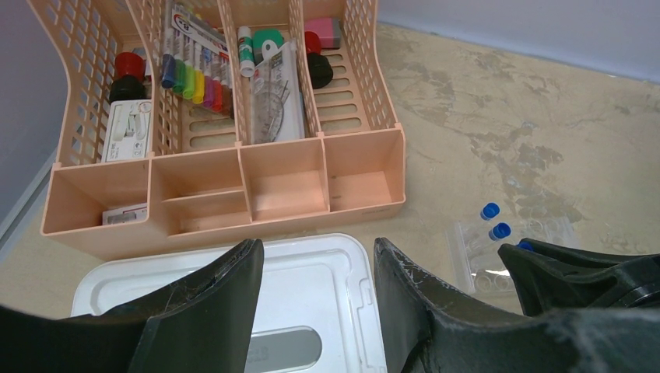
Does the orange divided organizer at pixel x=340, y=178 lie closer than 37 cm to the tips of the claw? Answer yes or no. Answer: Yes
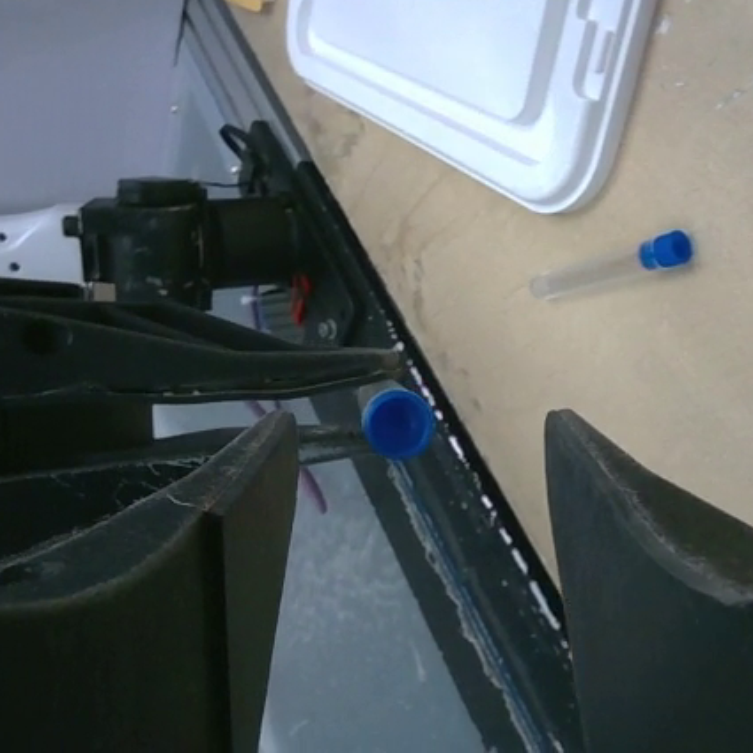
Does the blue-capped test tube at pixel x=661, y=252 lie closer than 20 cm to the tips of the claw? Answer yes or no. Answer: Yes
